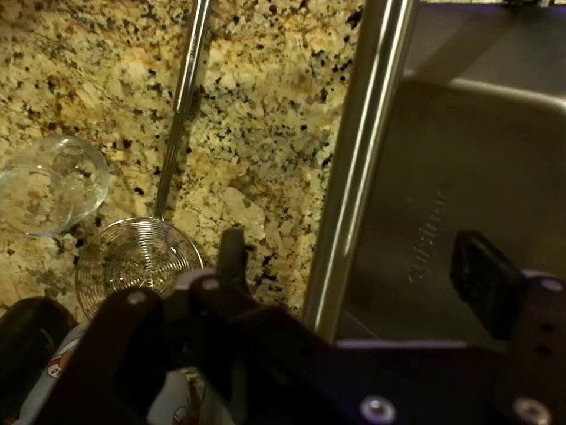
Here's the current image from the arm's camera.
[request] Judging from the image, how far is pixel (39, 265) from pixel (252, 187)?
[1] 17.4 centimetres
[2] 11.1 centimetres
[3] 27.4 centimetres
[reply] [3] 27.4 centimetres
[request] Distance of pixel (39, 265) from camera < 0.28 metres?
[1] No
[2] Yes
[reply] [1] No
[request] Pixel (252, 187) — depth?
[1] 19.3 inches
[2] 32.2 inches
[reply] [1] 19.3 inches
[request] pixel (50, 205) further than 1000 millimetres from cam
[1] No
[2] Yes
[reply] [1] No
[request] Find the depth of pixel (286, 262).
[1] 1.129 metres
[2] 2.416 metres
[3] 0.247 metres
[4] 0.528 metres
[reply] [4] 0.528 metres
